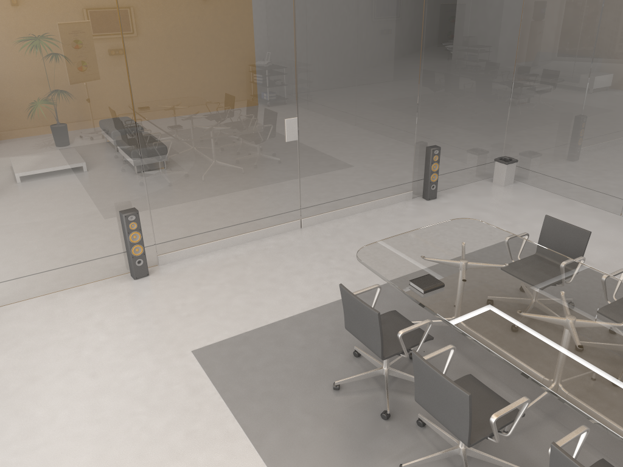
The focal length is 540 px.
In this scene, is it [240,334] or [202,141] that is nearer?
[240,334]

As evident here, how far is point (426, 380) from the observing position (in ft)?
9.60

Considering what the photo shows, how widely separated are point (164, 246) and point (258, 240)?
3.50 ft

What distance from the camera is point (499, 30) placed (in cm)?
695

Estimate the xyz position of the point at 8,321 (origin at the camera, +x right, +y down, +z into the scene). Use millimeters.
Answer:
(-2647, 774, 4718)

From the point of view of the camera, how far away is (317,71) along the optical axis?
5.77 metres

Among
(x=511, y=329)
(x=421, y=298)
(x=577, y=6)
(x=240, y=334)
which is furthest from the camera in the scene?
(x=577, y=6)

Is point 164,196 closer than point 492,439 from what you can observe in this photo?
No

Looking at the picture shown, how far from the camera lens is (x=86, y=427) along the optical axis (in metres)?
3.57

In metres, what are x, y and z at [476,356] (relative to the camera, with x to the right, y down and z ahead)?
(1.27, 0.95, 4.16)

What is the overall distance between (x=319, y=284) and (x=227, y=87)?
2.14m

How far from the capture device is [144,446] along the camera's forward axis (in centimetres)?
341

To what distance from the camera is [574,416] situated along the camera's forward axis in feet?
11.7

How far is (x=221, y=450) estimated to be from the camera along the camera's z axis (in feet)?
11.1

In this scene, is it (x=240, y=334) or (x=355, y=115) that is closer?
(x=240, y=334)

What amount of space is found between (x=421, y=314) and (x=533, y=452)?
5.16 feet

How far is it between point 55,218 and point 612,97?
20.3 ft

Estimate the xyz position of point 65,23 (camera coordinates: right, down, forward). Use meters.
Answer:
(-2.01, -1.72, 4.41)

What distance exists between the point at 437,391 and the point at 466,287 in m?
1.02

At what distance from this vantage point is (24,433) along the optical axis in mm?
3528

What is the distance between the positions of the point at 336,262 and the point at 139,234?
198cm

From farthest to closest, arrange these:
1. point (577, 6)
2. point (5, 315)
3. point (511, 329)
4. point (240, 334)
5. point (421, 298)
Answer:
point (577, 6), point (5, 315), point (240, 334), point (421, 298), point (511, 329)

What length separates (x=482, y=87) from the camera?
7152 millimetres
